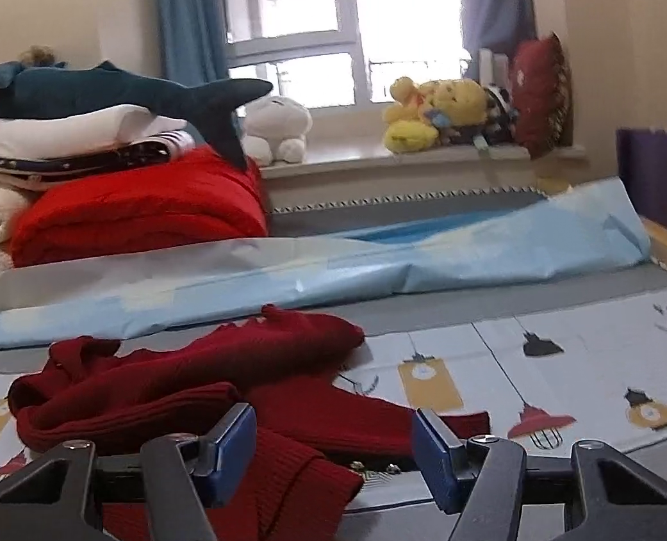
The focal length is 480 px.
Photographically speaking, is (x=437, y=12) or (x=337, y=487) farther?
(x=437, y=12)

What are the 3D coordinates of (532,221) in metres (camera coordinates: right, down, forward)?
(0.393, -0.102, 0.892)

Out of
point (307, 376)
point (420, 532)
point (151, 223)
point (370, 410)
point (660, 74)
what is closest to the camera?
point (420, 532)

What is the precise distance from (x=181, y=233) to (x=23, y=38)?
3.486ft

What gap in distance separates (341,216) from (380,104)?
0.992m

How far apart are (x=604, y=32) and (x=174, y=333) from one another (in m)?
1.488

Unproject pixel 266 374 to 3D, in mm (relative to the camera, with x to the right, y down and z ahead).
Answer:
(-78, 122, 550)

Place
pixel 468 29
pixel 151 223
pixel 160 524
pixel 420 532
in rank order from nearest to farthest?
pixel 160 524 → pixel 420 532 → pixel 151 223 → pixel 468 29

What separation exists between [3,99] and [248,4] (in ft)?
4.483

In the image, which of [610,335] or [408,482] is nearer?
[408,482]

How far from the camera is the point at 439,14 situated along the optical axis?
6.497ft

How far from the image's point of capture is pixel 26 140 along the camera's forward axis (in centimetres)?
95.6

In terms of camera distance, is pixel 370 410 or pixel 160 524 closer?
pixel 160 524

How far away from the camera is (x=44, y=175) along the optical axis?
38.13 inches

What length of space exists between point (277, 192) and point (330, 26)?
1118 mm

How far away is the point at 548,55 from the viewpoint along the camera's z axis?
4.109ft

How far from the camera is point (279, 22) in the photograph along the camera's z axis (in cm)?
205.1

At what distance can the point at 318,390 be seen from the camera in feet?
1.752

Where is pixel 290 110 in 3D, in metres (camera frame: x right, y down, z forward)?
(-0.134, -0.503, 1.444)

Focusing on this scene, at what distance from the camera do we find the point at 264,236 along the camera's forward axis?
1.001m

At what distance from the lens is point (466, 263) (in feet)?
2.728

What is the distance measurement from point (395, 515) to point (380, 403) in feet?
0.480

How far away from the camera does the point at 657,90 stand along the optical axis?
1.136 meters
